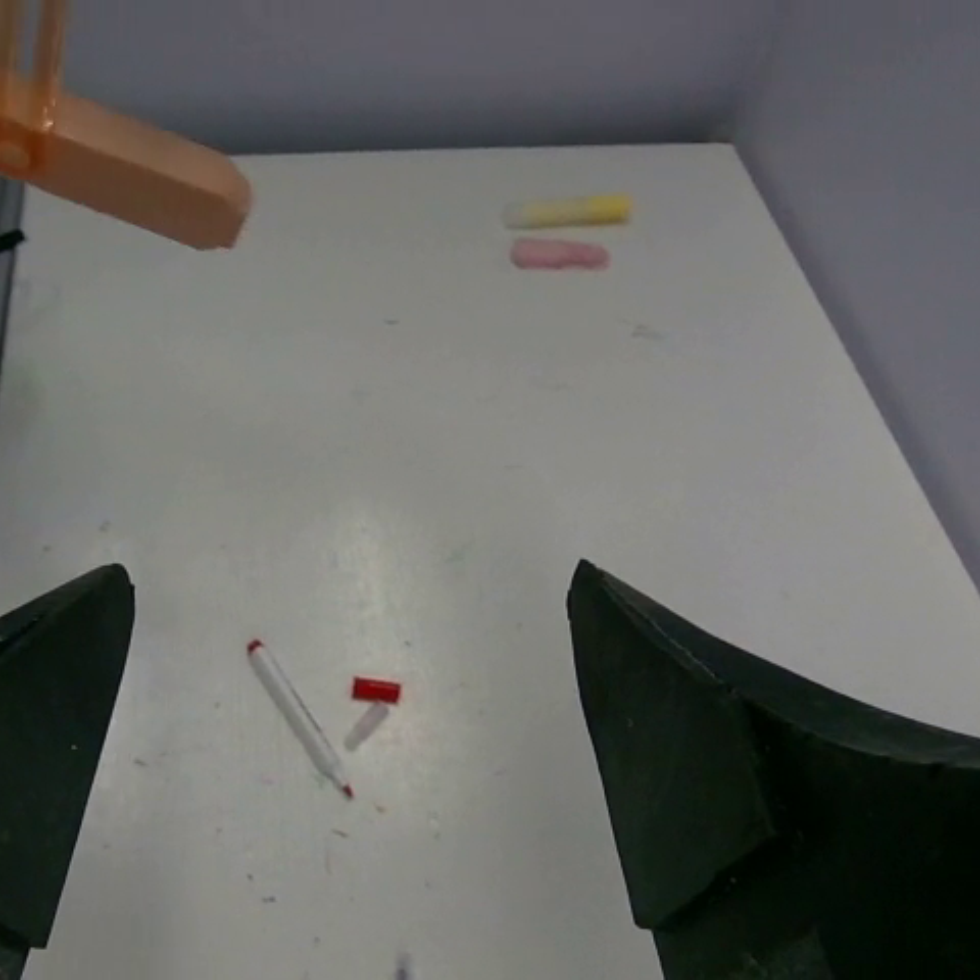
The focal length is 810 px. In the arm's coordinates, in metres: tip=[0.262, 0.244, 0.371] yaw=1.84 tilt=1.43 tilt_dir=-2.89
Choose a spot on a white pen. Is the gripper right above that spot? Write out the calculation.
White pen: at (270, 674)
Spot straight below the gripper: (320, 851)
Offset right in the image ≈ -0.035 m
Offset up in the image ≈ 0.101 m
Image right, in the arm's axes = (cos(yaw), sin(yaw)) = (cos(1.84), sin(1.84)) = (-0.266, 0.964)
Image up, in the arm's axes = (-sin(yaw), cos(yaw)) = (-0.964, -0.266)
Move = offset right × image right + offset up × image up = -0.035 × (-0.266, 0.964) + 0.101 × (-0.964, -0.266) = (-0.088, -0.061) m
Goal = tip + move = (0.262, 0.244) + (-0.088, -0.061) = (0.174, 0.183) m
Distance to move = √((-0.088)² + (-0.061)²) = 0.107 m
Lined up (within 0.02 m)? 0.107 ≥ 0.02, so no
